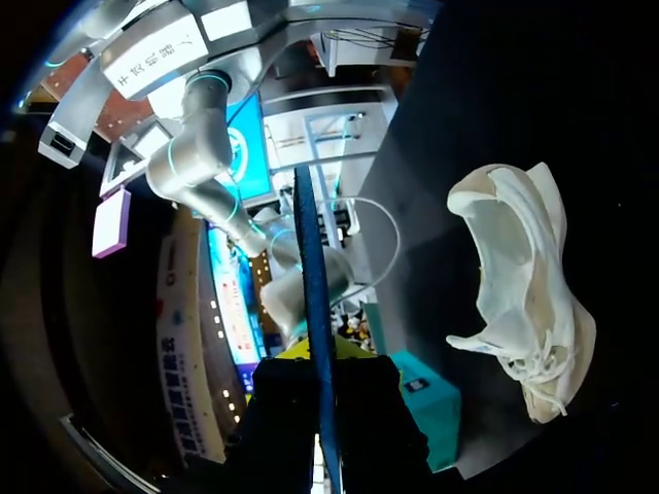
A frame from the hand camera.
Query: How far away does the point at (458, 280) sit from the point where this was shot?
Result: Somewhere near 0.347 meters.
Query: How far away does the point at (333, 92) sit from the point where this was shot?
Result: Somewhere near 1.548 meters.
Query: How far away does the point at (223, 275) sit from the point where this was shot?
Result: Somewhere near 6.113 meters.
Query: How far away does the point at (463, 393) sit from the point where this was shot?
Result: Somewhere near 0.331 meters.
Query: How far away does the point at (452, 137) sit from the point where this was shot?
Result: Somewhere near 0.265 meters.
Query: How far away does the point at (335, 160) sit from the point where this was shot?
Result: Somewhere near 1.543 meters.
